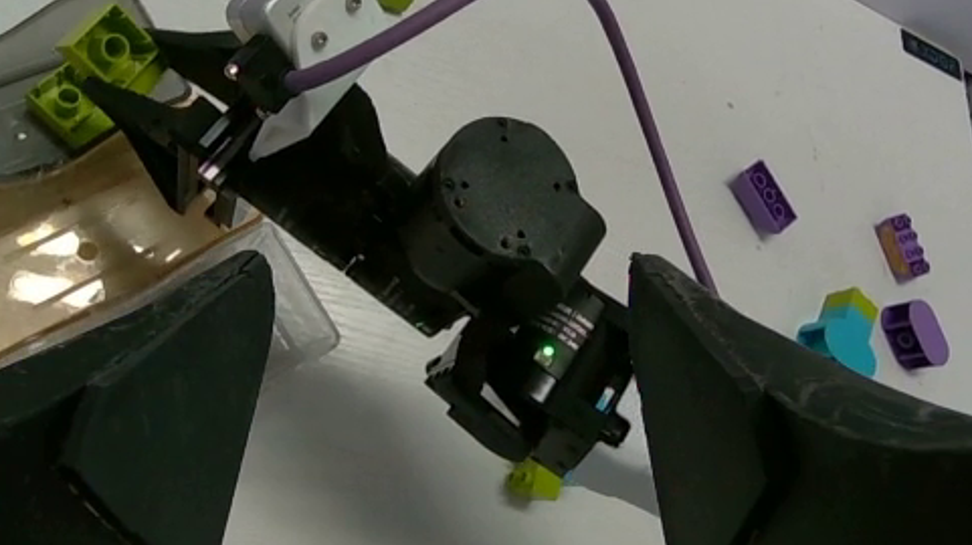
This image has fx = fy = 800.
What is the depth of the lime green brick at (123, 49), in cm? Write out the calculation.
True size ≈ 3.1 cm
Opposite edges: (97, 76), (143, 30)
Size in pixels = √((143 - 97)² + (76 - 30)²) = 65 px
Depth = focal length · true size / size in pixels = 800 · 3.1 / 65 = 38.2 cm
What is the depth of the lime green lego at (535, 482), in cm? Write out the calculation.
True size ≈ 3.4 cm
Opposite edges: (510, 474), (560, 490)
Size in pixels = √((560 - 510)² + (490 - 474)²) = 52 px
Depth = focal length · true size / size in pixels = 800 · 3.4 / 52 = 52.3 cm
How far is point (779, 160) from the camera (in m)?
0.759
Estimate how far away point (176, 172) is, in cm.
36.1
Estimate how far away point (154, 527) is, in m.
0.097
